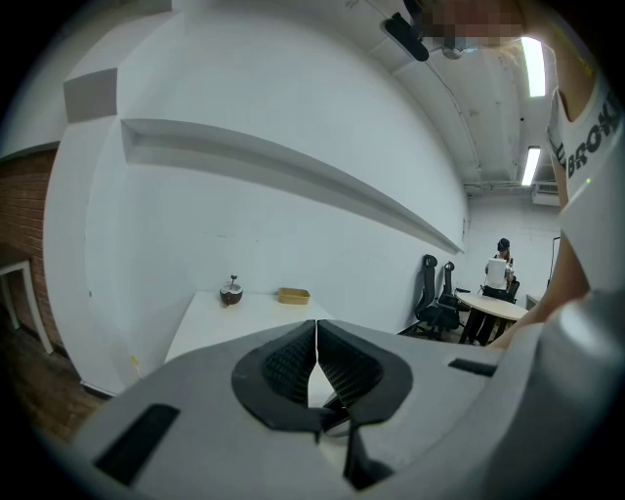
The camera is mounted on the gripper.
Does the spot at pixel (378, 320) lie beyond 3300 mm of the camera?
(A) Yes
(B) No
B
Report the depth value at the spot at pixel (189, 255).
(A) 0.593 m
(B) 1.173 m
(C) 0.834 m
A
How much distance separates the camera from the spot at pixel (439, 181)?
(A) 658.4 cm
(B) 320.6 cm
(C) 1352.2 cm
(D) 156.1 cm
D
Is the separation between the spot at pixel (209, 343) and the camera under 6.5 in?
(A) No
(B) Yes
A
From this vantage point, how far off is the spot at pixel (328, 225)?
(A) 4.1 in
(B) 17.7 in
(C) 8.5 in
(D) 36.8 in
D
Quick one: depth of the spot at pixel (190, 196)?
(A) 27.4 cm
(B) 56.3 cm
B
